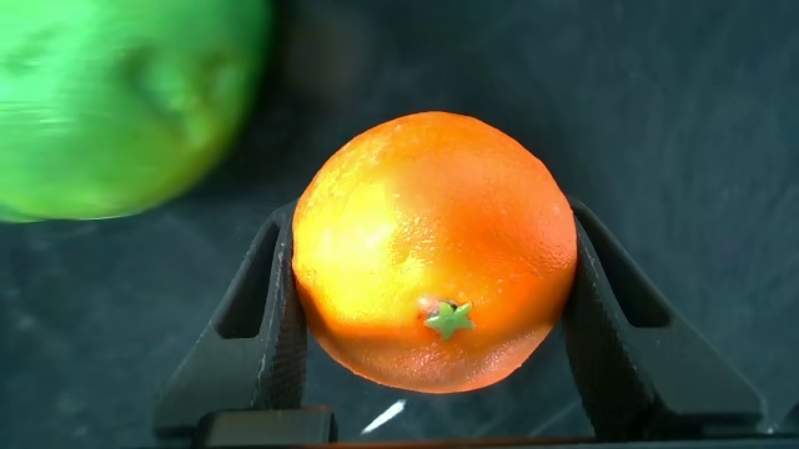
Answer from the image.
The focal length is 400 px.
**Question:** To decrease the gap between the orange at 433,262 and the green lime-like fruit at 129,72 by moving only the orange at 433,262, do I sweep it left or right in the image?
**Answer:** Left.

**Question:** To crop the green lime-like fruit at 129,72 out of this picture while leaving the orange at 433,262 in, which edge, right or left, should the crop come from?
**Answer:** Left.

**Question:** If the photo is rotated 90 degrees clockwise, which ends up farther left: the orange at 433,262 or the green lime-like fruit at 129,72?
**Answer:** The orange.

